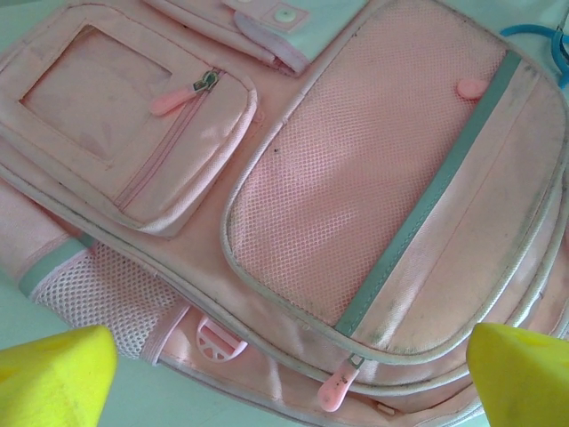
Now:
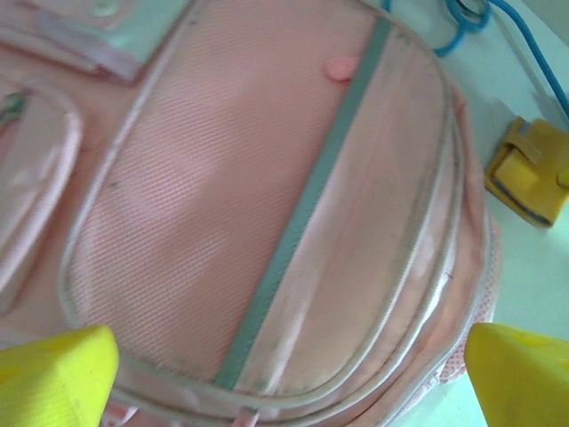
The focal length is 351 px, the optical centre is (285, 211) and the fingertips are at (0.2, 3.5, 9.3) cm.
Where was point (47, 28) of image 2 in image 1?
[242, 27]
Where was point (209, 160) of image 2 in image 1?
[352, 145]
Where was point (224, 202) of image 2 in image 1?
[360, 181]
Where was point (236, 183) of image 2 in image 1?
[372, 167]
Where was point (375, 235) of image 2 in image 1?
[489, 231]
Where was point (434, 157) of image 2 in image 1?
[551, 174]
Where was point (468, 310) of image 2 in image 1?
[556, 331]
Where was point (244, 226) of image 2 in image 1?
[375, 203]
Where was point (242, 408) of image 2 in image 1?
[345, 361]
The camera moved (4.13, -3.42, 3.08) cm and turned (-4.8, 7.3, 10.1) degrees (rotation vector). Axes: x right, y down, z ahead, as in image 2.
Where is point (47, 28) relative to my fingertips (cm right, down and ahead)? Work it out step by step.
Match in image 1: (242, 27)
Lens distortion: small
With the camera's turn undone = (242, 27) rotated by (4.8, -7.3, -10.1) degrees = (155, -3)
Shift in x = 155 − 47 = 108 px
Pixels from centre = 155 − 285 = -130 px
Depth = (focal length × move right − pixels from centre × move ahead) ÷ shift = (351 × 4.13 − (-130) × 3.08) ÷ 108 = (1449.63 − (-400.4)) ÷ 108 = 1850.03 ÷ 108 = 17.1 cm
Right of the camera = (x − centre x) × depth ÷ focal length = (47 − 285) × 17.1 ÷ 351 = -11.6 cm
Down from the camera = (y − centre y) × depth ÷ focal length = (28 − 211) × 17.1 ÷ 351 = -8.9 cm
From the fingertips = (right, down, depth) − fingertips = (-11.6, -8.9, 17.1) − (0.2, 3.5, 9.3) = (-11.8, -12.4, 7.8) cm
Between the fingers? no
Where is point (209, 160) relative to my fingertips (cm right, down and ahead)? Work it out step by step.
Match in image 1: (352, 145)
Lens distortion: small
With the camera's turn undone = (352, 145) rotated by (4.8, -7.3, -10.1) degrees = (292, 108)
Shift in x = 292 − 209 = 83 px
Pixels from centre = 292 − 285 = 7 px
Depth = (focal length × move right − pixels from centre × move ahead) ÷ shift = (351 × 4.13 − 7 × 3.08) ÷ 83 = (1449.63 − 21.56) ÷ 83 = 1428.07 ÷ 83 = 17.2 cm
Right of the camera = (x − centre x) × depth ÷ focal length = (209 − 285) × 17.2 ÷ 351 = -3.7 cm
Down from the camera = (y − centre y) × depth ÷ focal length = (160 − 211) × 17.2 ÷ 351 = -2.5 cm
From the fingertips = (right, down, depth) − fingertips = (-3.7, -2.5, 17.2) − (0.2, 3.5, 9.3) = (-3.9, -6.0, 7.9) cm
Between the fingers? no
